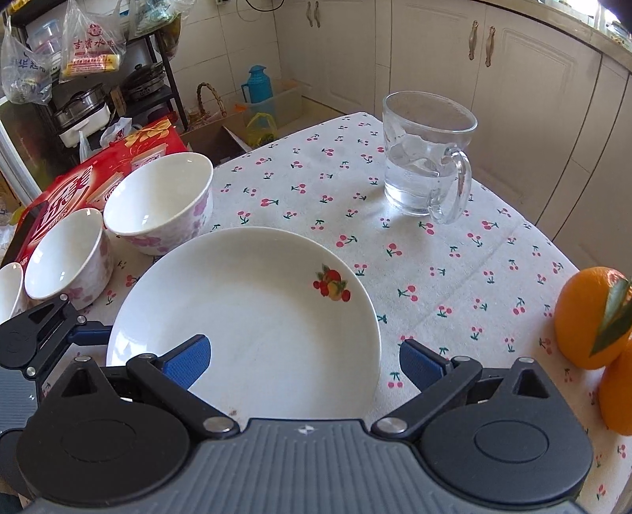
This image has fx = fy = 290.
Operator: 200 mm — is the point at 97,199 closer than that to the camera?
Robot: No
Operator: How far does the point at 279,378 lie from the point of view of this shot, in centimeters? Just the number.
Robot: 18.4
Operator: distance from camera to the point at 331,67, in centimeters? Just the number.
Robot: 117.6
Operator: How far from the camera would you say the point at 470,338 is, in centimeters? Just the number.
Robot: 18.7
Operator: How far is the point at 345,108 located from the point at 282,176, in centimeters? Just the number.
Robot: 123.9
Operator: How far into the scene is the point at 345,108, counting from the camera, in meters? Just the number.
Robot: 1.297
